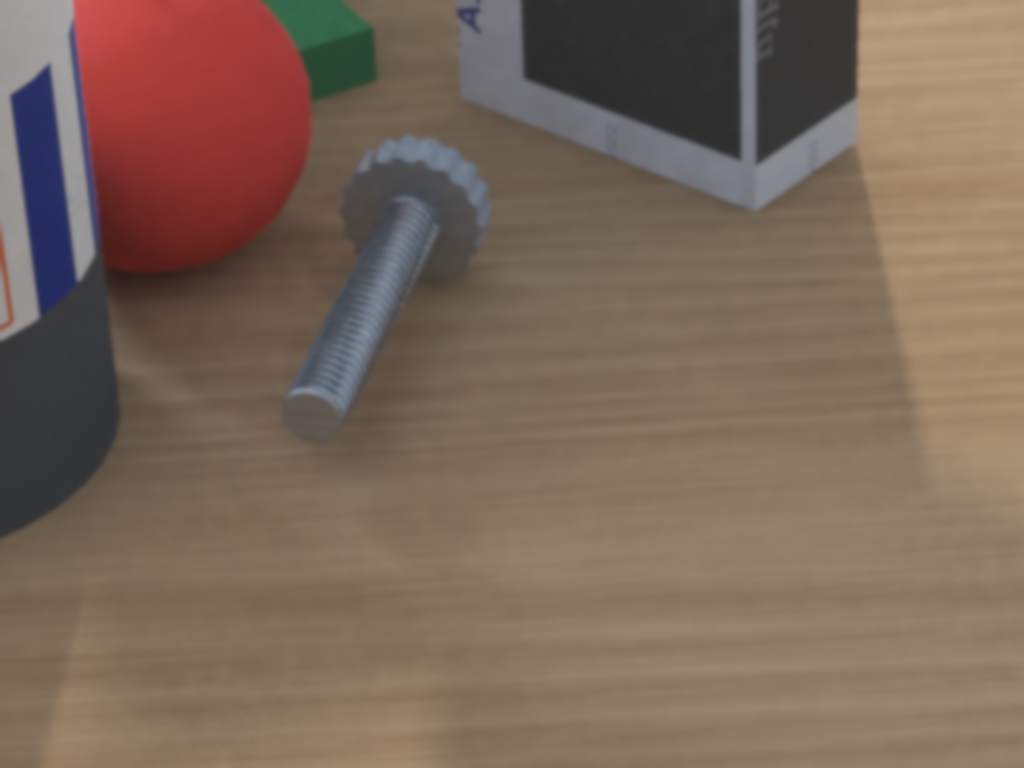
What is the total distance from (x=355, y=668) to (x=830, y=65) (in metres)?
0.188

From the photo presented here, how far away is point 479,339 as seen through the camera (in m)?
0.681

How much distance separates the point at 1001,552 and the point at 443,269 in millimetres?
135

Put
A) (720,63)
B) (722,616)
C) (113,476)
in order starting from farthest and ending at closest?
(720,63)
(113,476)
(722,616)

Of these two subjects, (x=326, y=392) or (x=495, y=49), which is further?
(x=495, y=49)

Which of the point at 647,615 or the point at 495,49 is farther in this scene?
the point at 495,49

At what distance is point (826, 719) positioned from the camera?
1.911 ft

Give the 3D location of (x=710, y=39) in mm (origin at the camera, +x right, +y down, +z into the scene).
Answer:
(39, -68, 701)

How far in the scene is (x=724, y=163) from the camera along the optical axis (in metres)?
0.714

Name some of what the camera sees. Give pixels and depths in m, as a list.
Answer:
- bolt (397,245): 0.674 m

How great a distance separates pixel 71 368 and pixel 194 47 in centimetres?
7.5

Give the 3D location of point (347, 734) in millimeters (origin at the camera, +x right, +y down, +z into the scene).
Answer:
(-27, 58, 584)

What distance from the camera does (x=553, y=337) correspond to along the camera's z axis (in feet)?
2.233

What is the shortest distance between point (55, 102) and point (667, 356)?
0.133 m

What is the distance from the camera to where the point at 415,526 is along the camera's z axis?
0.631 meters

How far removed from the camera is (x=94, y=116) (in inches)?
26.34

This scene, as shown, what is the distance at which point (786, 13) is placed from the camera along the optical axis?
698 mm

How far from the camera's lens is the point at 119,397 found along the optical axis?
0.669m
